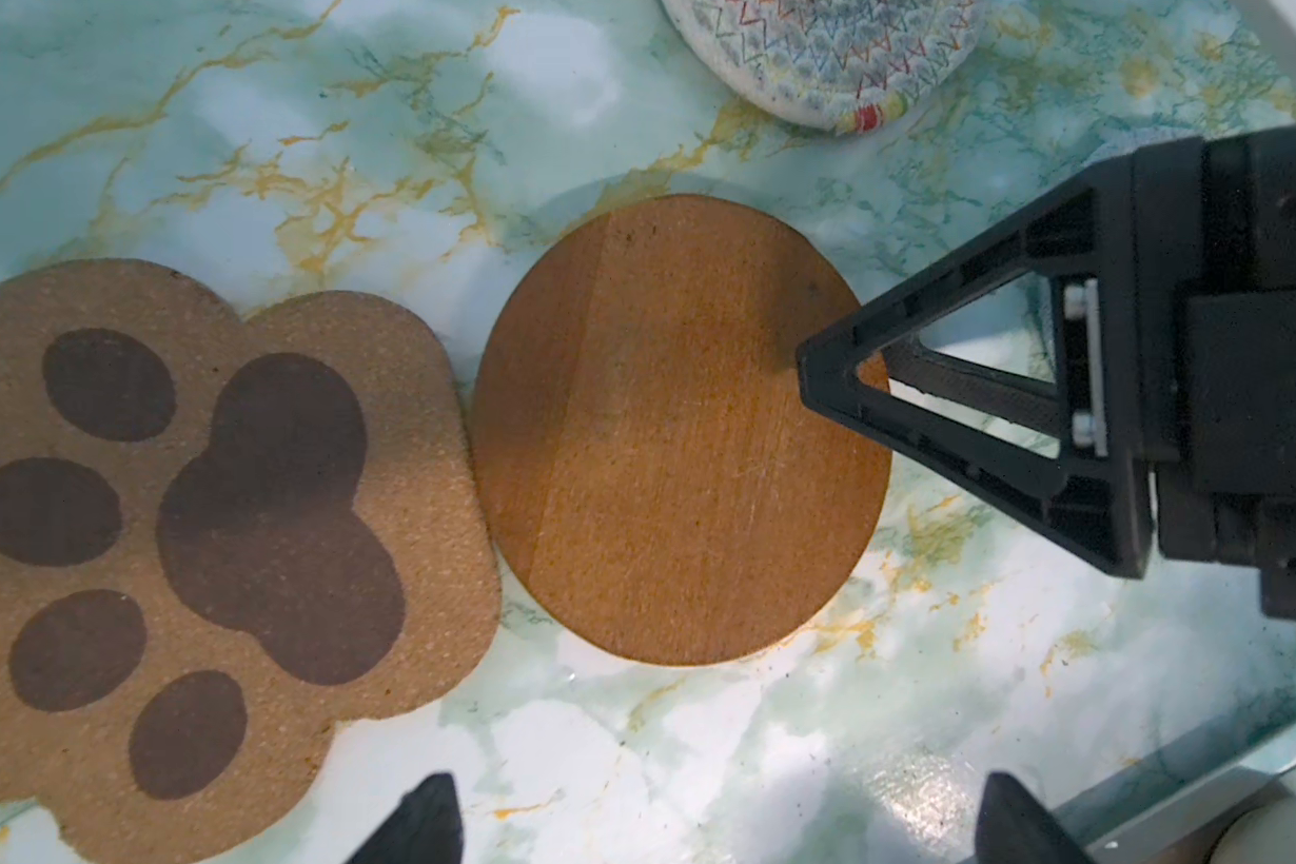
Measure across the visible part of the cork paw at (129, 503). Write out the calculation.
True span ≈ 12.1 cm
Opposite edges: (67, 265), (219, 848)
Apparent span = √((219 − 67)² + (848 − 265)²) = 602 px
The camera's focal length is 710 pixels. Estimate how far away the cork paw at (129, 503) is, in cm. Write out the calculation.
Depth = focal length × true span / apparent span = 710 × 12.1 / 602 = 14.3 cm
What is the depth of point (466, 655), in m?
0.167
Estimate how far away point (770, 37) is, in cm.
19.3
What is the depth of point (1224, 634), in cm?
24.0
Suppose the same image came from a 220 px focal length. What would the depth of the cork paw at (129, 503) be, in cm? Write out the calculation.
Depth = focal length × true span / apparent span = 220 × 12.1 / 602 = 4.4 cm
